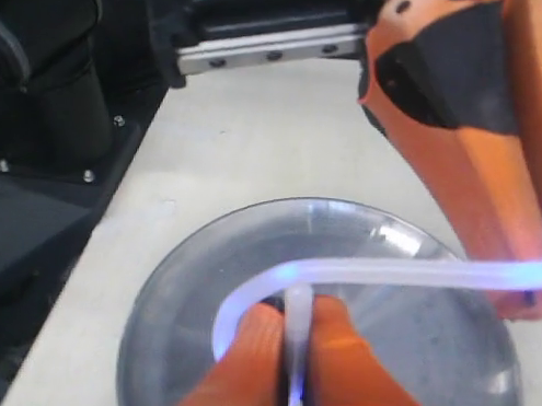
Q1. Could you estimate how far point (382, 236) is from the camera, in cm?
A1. Roughly 44.1 centimeters.

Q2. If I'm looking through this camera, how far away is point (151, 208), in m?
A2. 0.478 meters, roughly.

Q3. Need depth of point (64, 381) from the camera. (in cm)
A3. It's roughly 36.4 centimeters from the lens.

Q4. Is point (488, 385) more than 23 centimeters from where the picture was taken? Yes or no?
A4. Yes.

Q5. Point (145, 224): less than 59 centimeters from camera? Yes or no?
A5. Yes.

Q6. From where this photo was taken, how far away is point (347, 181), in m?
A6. Point (347, 181) sits about 0.510 meters away.

